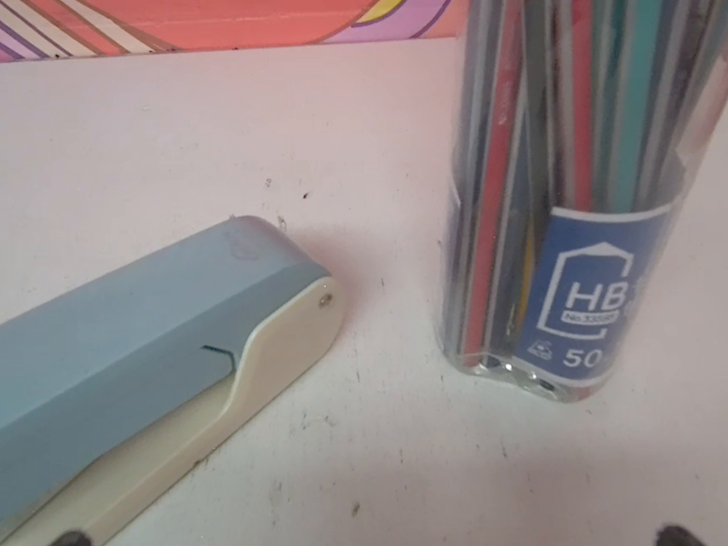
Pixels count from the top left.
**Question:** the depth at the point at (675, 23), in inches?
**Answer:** 4.4 inches

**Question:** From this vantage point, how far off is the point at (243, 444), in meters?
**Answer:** 0.201 meters

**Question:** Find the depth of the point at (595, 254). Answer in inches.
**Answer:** 6.1 inches

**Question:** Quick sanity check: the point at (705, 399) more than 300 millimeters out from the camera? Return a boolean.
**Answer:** false

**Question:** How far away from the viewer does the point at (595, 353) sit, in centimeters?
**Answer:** 18.2 centimeters

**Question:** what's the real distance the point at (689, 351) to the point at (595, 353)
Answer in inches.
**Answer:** 2.4 inches

